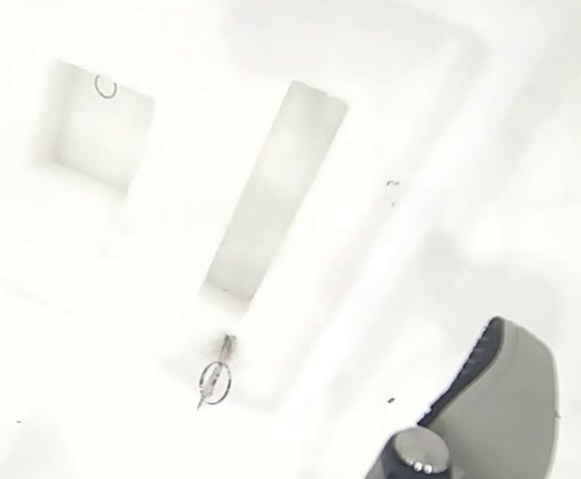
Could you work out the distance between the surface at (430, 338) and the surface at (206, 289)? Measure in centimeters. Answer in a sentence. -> A string stretched from the surface at (430, 338) to the surface at (206, 289) would measure 11.4 cm.
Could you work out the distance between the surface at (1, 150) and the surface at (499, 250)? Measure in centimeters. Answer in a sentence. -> A string stretched from the surface at (1, 150) to the surface at (499, 250) would measure 23.6 cm.
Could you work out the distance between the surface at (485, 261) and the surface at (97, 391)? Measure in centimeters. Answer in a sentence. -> A string stretched from the surface at (485, 261) to the surface at (97, 391) would measure 23.0 cm.
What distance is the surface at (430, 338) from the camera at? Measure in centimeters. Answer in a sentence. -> The surface at (430, 338) lies at roughly 26.1 cm from the camera.
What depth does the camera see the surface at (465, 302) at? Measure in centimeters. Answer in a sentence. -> The range from the camera to the surface at (465, 302) is 25.3 cm.
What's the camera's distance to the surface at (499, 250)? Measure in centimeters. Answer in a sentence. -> The surface at (499, 250) has a depth from the camera of 24.5 cm.
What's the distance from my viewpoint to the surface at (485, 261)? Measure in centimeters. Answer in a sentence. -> The photo places the surface at (485, 261) at a depth of 24.7 cm.
